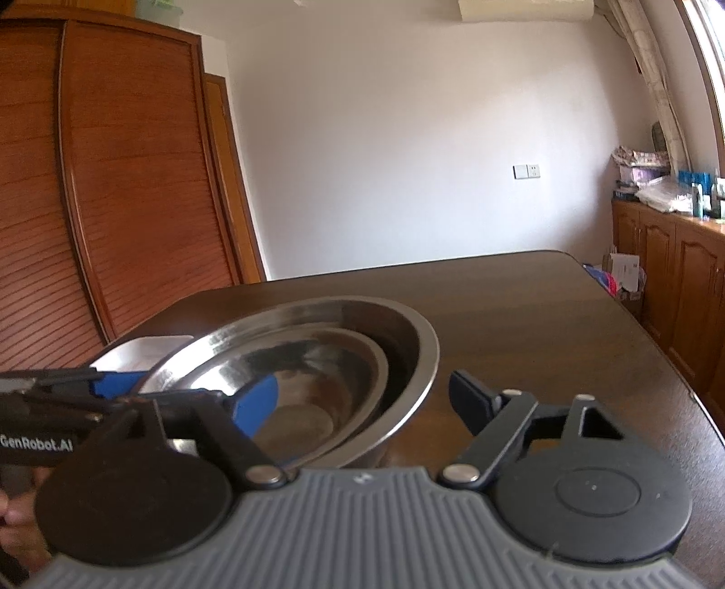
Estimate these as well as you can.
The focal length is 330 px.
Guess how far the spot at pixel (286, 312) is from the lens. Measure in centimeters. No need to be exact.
Roughly 18 cm
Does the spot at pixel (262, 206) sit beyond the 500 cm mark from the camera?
No
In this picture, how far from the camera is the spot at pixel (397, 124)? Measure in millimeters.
Roughly 1814 mm
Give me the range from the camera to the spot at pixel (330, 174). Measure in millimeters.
Roughly 2044 mm
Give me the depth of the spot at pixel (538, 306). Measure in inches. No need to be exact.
Roughly 11 in
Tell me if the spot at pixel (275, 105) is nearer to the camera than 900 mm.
No
